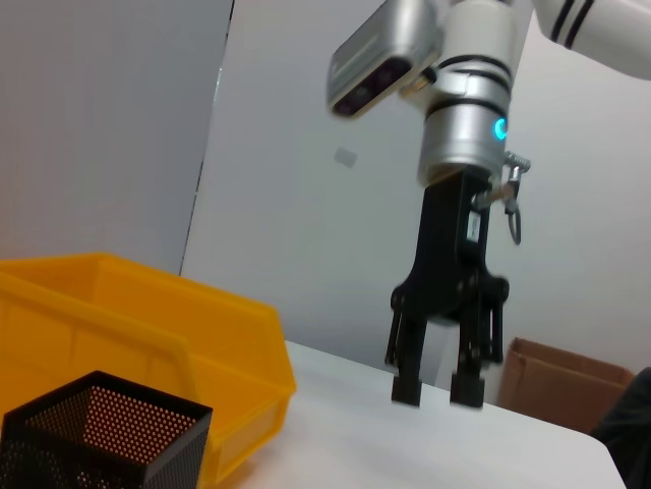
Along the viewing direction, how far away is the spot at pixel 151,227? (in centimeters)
roughly 80.1 cm
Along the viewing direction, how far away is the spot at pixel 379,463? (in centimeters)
roughly 55.1 cm
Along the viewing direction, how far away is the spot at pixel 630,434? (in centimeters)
roughly 156.9 cm
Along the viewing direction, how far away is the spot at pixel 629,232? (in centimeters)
roughly 238.1 cm
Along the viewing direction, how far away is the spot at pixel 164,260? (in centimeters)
roughly 85.8 cm
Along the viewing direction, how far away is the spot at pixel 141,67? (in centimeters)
roughly 69.1 cm
